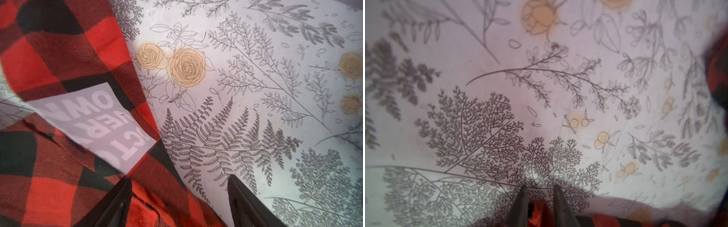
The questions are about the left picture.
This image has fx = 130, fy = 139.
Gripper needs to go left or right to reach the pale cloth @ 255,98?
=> Right
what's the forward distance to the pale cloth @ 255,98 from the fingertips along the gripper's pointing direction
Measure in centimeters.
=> 6.1 centimeters
